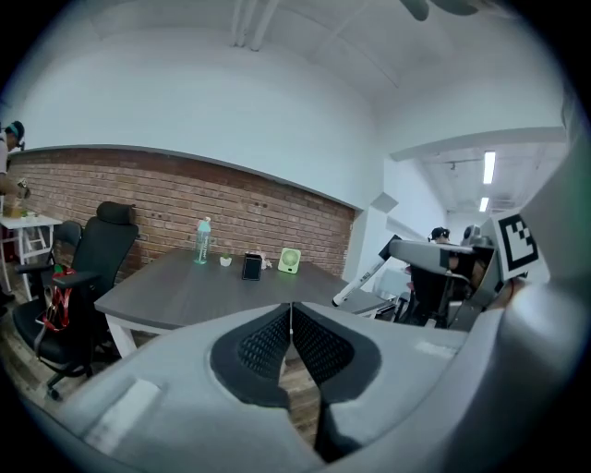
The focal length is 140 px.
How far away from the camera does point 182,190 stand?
86.2cm

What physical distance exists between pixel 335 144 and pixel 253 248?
1.296 metres

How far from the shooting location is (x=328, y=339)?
0.068 meters

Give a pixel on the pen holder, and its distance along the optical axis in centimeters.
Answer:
(251, 267), 68.6 centimeters

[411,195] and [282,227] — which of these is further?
[411,195]

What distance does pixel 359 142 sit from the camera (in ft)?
4.563

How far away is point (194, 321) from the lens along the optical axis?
0.305 m

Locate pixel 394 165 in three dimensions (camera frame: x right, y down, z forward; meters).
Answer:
(1.233, -0.858, 1.403)

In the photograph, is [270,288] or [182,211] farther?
[182,211]

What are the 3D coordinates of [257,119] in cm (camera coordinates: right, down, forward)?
(-30.0, -92.2, 90.4)

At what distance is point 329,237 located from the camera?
1.486 metres

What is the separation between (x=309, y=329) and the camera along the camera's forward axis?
3.31 inches

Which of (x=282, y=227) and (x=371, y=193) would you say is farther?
(x=371, y=193)

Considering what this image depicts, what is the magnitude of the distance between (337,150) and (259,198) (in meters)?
0.922

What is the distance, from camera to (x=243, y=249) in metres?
1.115

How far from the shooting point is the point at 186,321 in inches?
11.61

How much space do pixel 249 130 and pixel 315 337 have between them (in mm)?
1248

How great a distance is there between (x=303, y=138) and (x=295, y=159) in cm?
24.0
